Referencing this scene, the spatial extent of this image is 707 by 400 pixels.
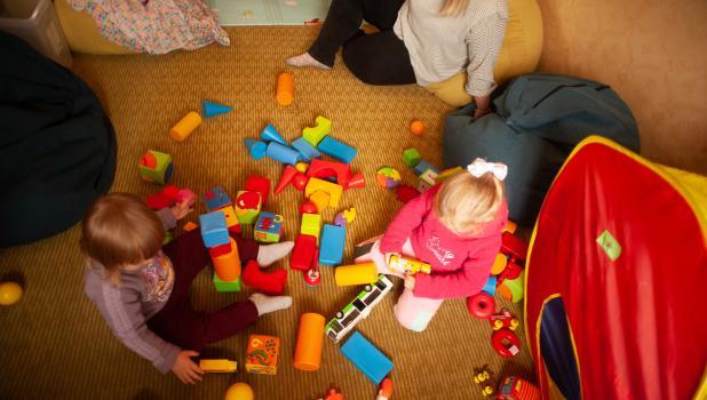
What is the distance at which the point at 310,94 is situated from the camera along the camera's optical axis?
165 cm

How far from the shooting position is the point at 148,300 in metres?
0.97

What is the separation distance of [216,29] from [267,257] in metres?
0.94

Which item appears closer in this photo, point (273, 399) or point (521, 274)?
point (273, 399)

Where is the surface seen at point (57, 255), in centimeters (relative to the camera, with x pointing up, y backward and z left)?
(-14, -121, 76)

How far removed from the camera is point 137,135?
57.7 inches

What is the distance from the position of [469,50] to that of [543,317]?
819 millimetres

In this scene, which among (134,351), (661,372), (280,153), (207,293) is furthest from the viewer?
(280,153)

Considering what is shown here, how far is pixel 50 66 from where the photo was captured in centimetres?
125

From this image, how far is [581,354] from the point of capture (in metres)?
0.96

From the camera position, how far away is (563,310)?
1.05 meters

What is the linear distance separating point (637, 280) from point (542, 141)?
0.60 metres

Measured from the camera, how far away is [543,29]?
65.0 inches

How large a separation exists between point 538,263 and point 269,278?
2.20 ft

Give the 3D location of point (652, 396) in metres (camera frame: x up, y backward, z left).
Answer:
(-0.33, -0.78, -0.50)

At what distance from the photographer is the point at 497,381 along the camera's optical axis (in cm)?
115

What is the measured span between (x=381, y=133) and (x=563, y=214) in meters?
0.69

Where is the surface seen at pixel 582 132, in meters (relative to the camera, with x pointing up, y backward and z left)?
(0.19, -1.28, -0.63)

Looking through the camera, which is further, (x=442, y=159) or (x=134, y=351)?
(x=442, y=159)

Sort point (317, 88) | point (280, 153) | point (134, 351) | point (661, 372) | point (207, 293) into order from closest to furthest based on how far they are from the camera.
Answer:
point (661, 372), point (134, 351), point (207, 293), point (280, 153), point (317, 88)

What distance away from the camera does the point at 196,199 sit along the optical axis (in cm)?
134

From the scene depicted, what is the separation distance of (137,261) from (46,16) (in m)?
1.06

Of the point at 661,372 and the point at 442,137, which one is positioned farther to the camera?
the point at 442,137
